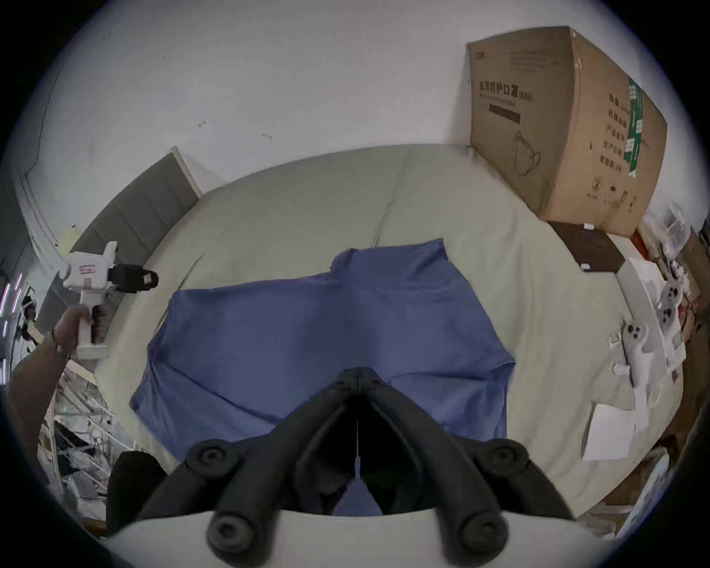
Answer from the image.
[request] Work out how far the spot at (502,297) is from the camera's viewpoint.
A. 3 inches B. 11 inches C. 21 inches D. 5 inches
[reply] B
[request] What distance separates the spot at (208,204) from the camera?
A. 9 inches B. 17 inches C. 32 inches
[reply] C
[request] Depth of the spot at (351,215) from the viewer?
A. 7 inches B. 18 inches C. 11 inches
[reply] B
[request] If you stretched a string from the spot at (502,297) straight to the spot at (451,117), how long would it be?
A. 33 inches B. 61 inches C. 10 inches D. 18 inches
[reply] A
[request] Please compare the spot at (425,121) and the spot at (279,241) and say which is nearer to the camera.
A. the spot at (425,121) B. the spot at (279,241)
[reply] B
